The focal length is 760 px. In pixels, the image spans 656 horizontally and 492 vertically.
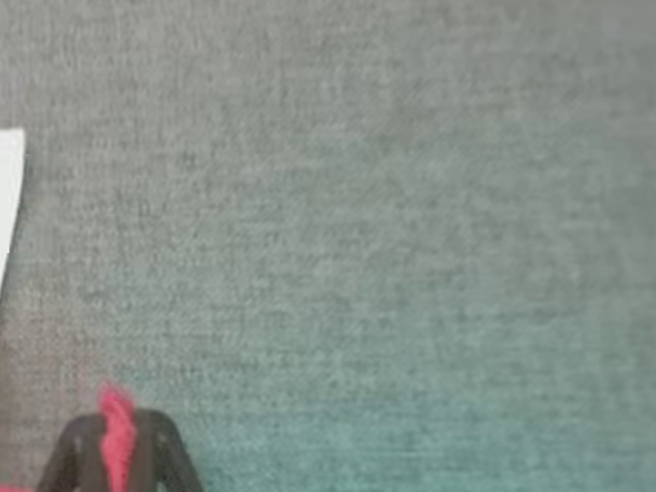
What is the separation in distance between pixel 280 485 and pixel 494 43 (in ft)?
0.261

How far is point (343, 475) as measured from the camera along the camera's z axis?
10.9 centimetres

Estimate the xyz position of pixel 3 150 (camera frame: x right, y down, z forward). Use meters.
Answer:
(-0.053, -0.017, 0.122)

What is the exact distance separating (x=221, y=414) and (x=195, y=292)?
0.019 metres

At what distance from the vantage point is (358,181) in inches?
5.02

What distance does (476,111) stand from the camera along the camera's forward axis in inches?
5.31

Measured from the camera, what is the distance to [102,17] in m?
0.135

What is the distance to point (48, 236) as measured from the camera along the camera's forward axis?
0.385ft

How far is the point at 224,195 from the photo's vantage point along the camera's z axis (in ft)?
0.406

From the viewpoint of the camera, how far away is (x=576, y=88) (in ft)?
0.455

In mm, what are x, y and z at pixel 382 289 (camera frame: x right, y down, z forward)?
(8, 7, 121)

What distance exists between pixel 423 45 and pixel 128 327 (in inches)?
2.64

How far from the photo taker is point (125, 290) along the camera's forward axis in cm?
11.5

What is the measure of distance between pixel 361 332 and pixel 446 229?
21 millimetres

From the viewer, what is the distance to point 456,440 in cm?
11.3

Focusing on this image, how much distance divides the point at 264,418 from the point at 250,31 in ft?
0.218

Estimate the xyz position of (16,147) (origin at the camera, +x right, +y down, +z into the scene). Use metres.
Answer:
(-0.051, -0.017, 0.122)

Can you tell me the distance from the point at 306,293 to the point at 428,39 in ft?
0.159
